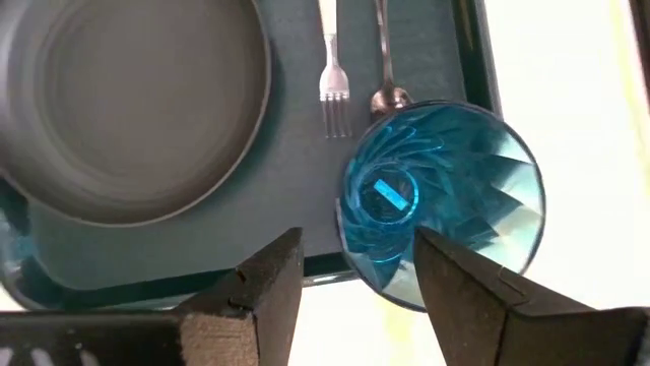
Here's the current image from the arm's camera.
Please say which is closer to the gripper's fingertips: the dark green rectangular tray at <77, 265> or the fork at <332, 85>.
fork
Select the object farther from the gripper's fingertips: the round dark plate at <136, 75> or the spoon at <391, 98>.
round dark plate
